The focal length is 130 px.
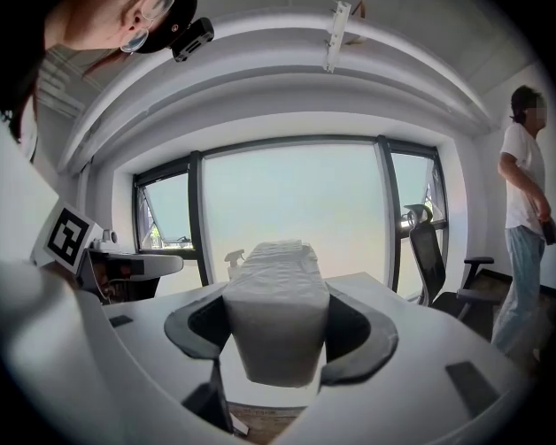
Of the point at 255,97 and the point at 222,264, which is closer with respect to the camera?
the point at 255,97

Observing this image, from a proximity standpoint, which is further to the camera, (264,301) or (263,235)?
(263,235)

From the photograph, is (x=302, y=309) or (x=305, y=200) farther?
(x=305, y=200)

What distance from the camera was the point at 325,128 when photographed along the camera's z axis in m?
0.818

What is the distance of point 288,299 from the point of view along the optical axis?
2.68 inches

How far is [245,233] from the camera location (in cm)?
104.4

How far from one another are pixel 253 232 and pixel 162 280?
1164 mm

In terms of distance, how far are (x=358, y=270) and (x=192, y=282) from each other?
1480 millimetres

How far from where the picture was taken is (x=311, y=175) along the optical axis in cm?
99.6

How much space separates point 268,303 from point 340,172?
1.138 m

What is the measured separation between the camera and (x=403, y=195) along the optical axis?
38.41 inches

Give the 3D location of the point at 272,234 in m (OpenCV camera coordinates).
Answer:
(-0.045, 0.089, 1.030)

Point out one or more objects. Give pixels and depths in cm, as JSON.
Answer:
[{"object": "packet", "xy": [276, 307], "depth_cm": 6.6}]

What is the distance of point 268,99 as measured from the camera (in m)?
0.651

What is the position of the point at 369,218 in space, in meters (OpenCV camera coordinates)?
(0.755, -0.036, 0.974)

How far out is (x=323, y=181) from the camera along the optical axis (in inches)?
39.04

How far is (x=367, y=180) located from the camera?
964 millimetres

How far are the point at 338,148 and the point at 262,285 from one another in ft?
4.019
